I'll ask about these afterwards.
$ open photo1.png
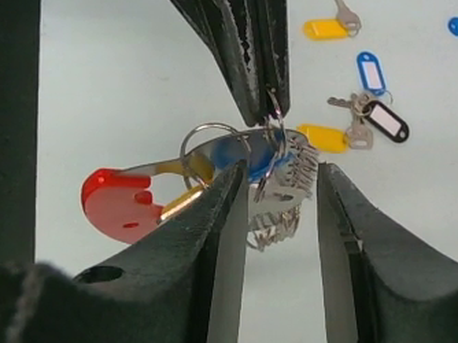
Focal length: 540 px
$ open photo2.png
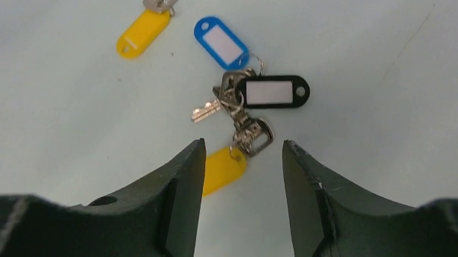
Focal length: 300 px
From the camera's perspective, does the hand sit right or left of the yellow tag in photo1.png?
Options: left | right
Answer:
left
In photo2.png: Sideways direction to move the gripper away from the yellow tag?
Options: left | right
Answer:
right
